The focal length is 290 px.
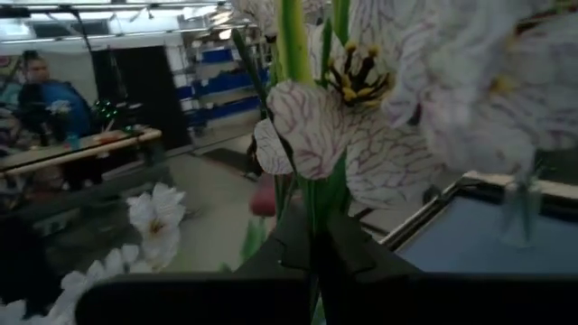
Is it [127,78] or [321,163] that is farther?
[127,78]

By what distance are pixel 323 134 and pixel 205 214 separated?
2.876m

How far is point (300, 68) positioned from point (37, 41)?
179.21 inches

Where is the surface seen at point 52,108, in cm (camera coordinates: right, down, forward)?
(-197.4, -46.7, 239.6)

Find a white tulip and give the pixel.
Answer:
[339,99]

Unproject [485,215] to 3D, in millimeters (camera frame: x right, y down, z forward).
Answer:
(449, 116, 668)

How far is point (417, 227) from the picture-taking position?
0.662 metres

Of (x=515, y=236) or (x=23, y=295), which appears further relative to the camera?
(x=23, y=295)

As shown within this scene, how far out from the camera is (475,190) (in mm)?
748

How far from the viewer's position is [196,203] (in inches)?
120.92

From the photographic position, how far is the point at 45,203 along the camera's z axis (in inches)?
81.66

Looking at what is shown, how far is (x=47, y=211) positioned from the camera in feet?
6.559

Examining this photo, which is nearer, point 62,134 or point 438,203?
point 438,203

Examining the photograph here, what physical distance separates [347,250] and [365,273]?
0.036 feet

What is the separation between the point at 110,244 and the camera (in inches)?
94.11

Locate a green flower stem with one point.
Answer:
(312, 194)

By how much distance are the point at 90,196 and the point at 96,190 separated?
0.063 metres

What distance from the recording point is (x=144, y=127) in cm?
265.2

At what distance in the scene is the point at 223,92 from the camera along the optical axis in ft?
16.172
